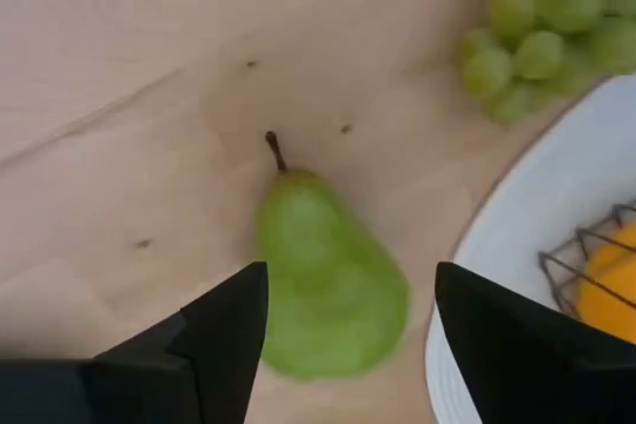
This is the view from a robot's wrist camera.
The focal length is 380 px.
Are the gripper fingertips closer than 8.9 centimetres to the pear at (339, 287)? Write 1 for yes and 0 for no.
1
